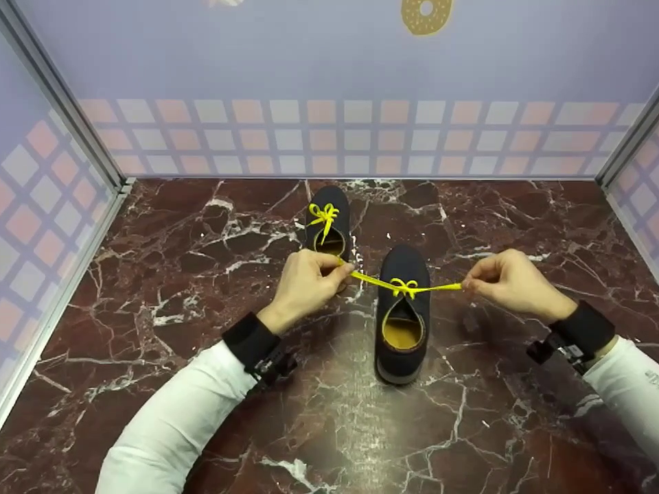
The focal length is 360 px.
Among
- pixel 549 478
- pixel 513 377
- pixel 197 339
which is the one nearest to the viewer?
pixel 549 478

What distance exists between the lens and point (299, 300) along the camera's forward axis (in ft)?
1.665

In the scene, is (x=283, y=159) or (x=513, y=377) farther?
(x=283, y=159)

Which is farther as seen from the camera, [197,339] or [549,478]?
[197,339]

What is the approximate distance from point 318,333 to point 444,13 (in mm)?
604

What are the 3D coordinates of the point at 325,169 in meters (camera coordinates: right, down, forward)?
(-0.008, -0.190, 0.889)

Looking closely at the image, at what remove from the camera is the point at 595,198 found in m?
0.797

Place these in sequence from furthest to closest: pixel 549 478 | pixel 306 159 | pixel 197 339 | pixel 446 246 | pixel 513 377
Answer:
pixel 306 159 > pixel 446 246 > pixel 197 339 > pixel 513 377 > pixel 549 478

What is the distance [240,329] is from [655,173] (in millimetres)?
901

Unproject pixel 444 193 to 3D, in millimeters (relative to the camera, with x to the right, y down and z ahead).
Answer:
(270, -125, 825)

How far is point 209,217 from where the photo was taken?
2.634 feet

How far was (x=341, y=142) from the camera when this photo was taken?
0.835m

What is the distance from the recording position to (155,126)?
818 mm

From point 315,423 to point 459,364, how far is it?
0.249 m

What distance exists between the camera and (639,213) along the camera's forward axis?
0.772 m

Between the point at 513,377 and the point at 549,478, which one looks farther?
the point at 513,377

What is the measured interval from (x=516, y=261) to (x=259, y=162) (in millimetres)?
619

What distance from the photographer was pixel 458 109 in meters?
0.757

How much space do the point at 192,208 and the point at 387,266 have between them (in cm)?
45.8

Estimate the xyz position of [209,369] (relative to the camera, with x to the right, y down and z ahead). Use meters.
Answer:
(-0.147, 0.151, 0.454)

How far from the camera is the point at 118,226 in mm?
794

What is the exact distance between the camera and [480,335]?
1.990 ft

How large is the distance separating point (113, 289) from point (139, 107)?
1.248ft
